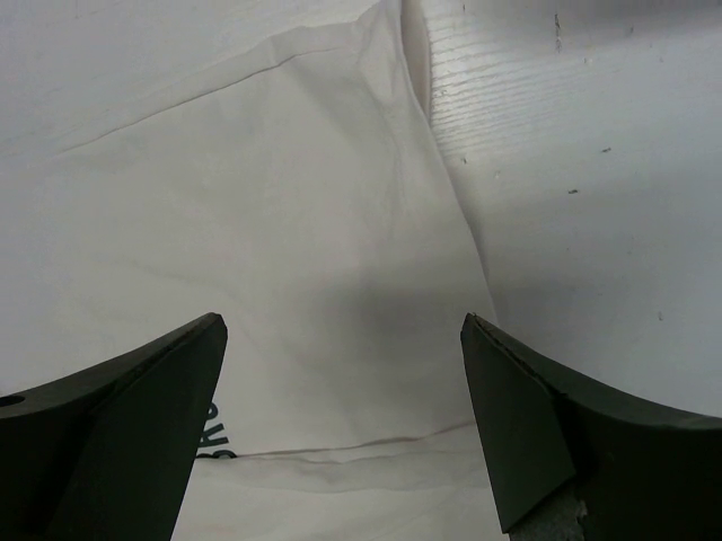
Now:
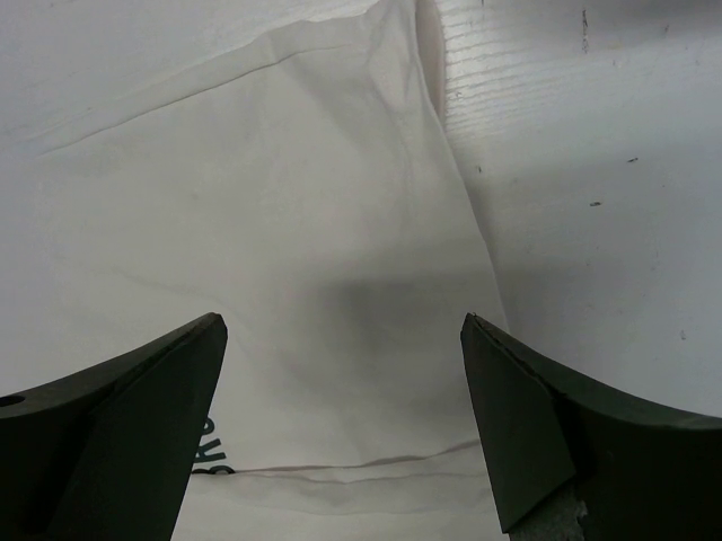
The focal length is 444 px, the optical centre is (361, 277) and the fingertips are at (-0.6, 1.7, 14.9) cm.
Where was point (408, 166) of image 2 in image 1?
[398, 157]
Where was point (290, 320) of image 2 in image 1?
[292, 308]
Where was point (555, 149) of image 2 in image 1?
[534, 141]
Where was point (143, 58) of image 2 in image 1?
[158, 62]
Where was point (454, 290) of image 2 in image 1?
[444, 278]
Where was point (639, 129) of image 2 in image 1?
[610, 121]
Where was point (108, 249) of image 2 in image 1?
[120, 241]
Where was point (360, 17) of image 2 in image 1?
[353, 23]
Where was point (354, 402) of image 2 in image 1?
[352, 386]
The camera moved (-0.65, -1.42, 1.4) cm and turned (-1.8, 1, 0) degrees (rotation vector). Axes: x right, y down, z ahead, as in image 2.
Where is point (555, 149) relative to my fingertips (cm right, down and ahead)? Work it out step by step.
Match in image 1: (534, 141)
Lens distortion: small
Without the rotation = (534, 141) rotated by (1.8, -1, 0) degrees = (527, 127)
Parallax in x = 527 - 555 = -28 px
Pixels from centre = 527 - 361 = 166 px
Depth = (focal length * move right - pixels from centre * move ahead) / parallax = (444 * (-0.65) - 166 * 1.4) / (-28) = (-288.6 - 232.4) / (-28) = -521 / (-28) = 18.6 cm
Right of the camera = (x - centre x) * depth / focal length = (555 - 361) * 18.6 / 444 = 8.1 cm
Down from the camera = (y - centre y) * depth / focal length = (149 - 277) * 18.6 / 444 = -5.4 cm
Offset = (right, down, depth) - fingertips = (8.1, -5.4, 18.6) - (-0.6, 1.7, 14.9) = (8.7, -7.1, 3.7) cm
Between the fingers? no
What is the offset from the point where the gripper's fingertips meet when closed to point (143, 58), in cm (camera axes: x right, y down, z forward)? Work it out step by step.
Match in image 1: (158, 62)
Lens distortion: small
Without the rotation = (158, 62) rotated by (1.8, -1, 0) degrees = (145, 43)
Parallax in y = 43 - 58 = -15 px
Pixels from centre = 43 - 277 = -234 px
Depth = (focal length * move down - pixels from centre * move ahead) / parallax = (444 * (-1.42) - (-234) * 1.4) / (-15) = (-630.48 - (-327.6)) / (-15) = -302.88 / (-15) = 20.2 cm
Right of the camera ~ -10.0 cm
Down from the camera ~ -10.2 cm
Offset = (right, down, depth) - fingertips = (-10.0, -10.2, 20.2) - (-0.6, 1.7, 14.9) = (-9.4, -11.9, 5.3) cm
Between the fingers? no
